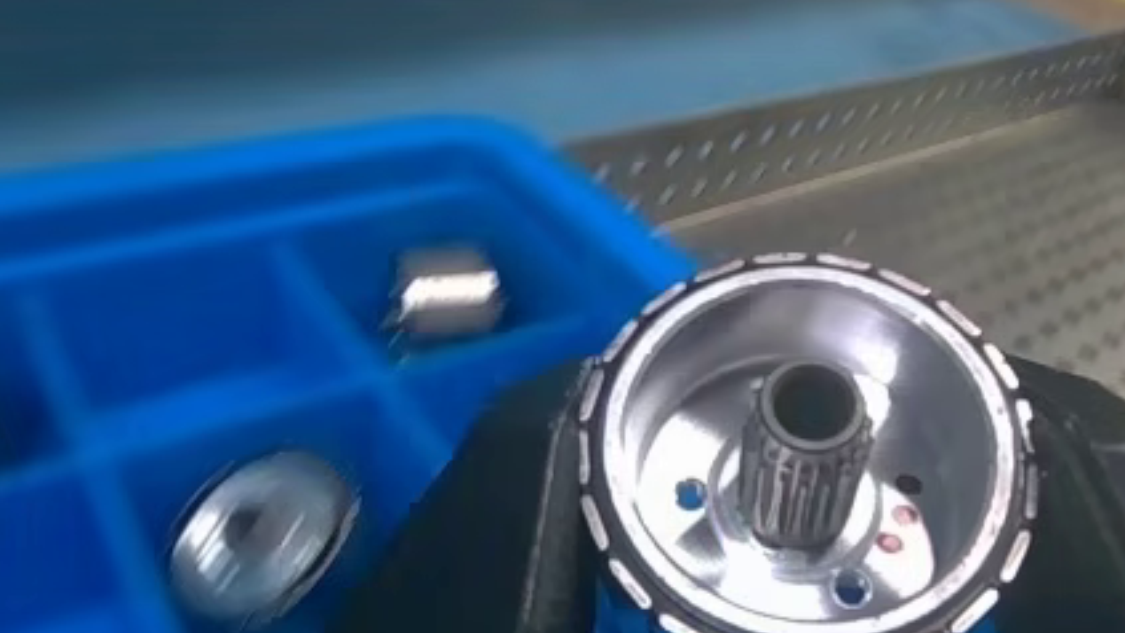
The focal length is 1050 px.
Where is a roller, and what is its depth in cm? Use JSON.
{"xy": [804, 498], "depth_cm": 8.0}
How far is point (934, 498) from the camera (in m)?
0.09
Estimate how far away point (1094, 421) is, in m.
0.08
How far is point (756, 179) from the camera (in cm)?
37.6
